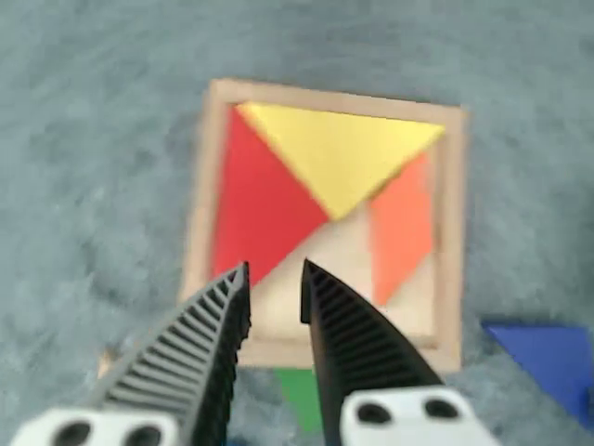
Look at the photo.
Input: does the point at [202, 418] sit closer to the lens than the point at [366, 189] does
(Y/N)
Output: Y
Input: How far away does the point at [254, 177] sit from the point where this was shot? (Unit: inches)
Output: 7.6 in
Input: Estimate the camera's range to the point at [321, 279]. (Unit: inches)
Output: 4.8 in
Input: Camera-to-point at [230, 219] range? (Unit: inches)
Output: 7.5 in
